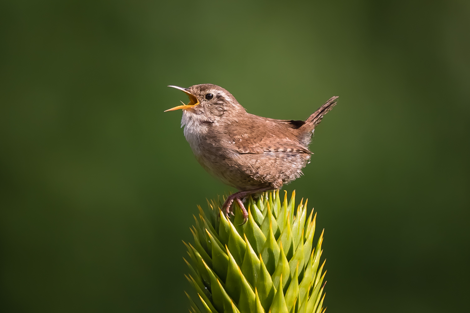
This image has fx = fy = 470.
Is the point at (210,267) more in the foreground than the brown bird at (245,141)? yes
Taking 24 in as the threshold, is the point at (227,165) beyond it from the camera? no
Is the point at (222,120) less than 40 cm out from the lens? yes
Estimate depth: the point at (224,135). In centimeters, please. around 28.0 cm
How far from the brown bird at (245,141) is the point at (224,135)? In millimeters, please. around 13 mm
